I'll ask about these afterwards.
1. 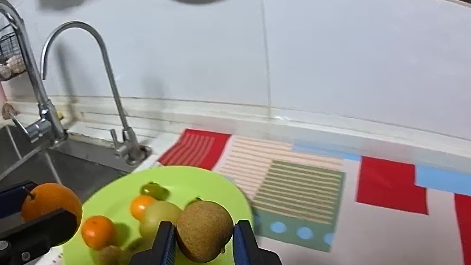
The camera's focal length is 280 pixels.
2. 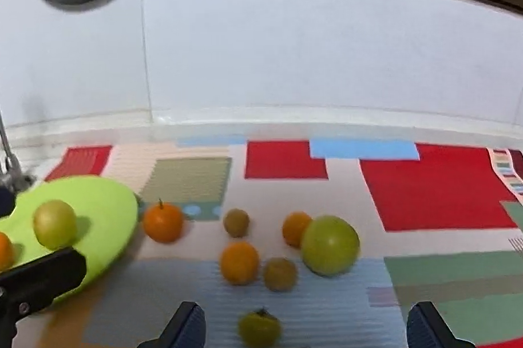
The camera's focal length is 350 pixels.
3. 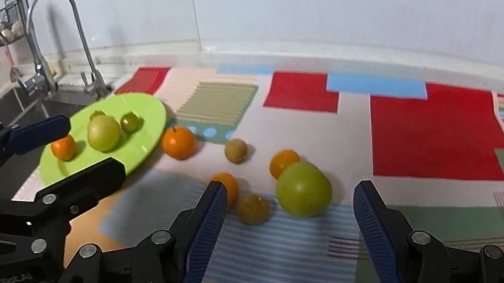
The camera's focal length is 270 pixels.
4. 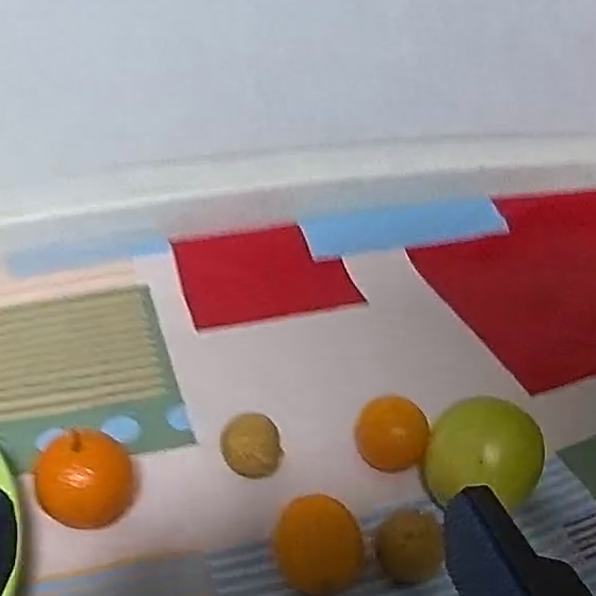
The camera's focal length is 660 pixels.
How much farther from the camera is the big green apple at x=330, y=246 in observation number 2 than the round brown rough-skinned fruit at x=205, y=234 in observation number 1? 170 mm.
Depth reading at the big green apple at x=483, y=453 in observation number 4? 231 mm.
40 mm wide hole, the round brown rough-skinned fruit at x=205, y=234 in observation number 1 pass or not Yes.
